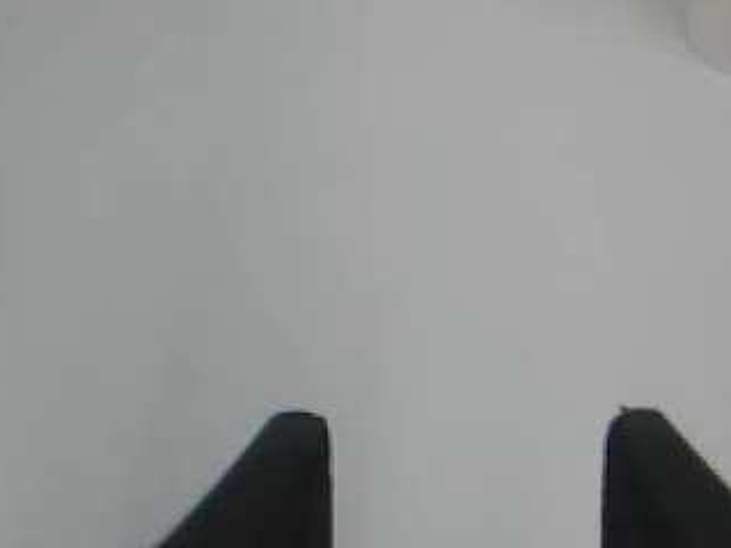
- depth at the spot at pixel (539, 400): 378 millimetres.
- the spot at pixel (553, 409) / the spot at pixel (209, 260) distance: 134 millimetres.
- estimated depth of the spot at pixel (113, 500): 363 millimetres.
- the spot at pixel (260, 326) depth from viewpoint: 397 millimetres.
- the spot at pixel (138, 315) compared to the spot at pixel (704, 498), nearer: The spot at pixel (704, 498).
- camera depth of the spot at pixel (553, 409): 376 millimetres.
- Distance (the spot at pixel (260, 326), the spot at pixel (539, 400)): 100 millimetres.
